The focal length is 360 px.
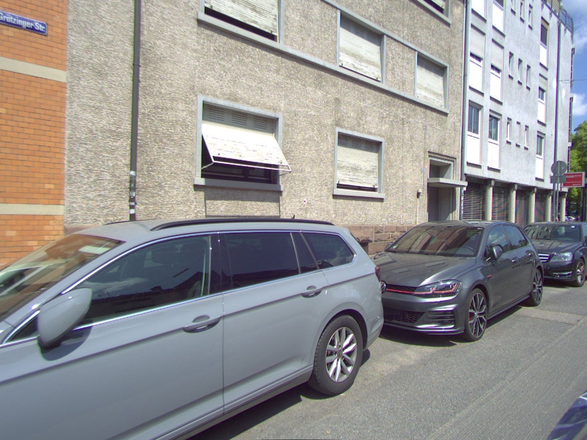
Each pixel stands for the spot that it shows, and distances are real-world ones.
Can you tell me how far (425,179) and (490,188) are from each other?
8.86 m

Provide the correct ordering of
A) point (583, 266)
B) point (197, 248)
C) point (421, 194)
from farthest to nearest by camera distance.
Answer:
point (421, 194) > point (583, 266) > point (197, 248)

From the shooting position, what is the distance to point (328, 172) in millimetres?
9051

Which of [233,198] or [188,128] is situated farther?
[233,198]

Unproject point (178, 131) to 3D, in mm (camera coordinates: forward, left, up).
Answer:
(6666, 2096, 1556)

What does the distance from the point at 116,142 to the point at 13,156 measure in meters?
1.39

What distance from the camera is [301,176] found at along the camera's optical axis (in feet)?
27.9

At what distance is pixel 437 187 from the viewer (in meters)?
13.1

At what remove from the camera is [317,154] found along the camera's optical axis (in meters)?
8.77

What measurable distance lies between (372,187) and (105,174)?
6.95 meters

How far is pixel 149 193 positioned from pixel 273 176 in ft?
9.10

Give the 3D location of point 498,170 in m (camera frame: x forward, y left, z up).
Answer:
(15.09, -8.57, 2.00)

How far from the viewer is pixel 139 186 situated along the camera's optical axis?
247 inches

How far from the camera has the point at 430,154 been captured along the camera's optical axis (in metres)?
12.0

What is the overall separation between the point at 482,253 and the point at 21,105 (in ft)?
22.0

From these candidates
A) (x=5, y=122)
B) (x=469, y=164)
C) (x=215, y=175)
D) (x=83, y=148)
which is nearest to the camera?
(x=5, y=122)

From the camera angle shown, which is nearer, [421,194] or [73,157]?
[73,157]

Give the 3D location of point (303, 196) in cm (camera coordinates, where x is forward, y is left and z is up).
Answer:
(856, -23, 54)

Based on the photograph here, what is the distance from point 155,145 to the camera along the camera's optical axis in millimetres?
6422

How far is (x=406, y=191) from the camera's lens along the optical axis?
36.5ft

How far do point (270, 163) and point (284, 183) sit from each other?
1.78 ft

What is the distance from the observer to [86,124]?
18.8 ft

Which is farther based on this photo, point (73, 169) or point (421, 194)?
point (421, 194)
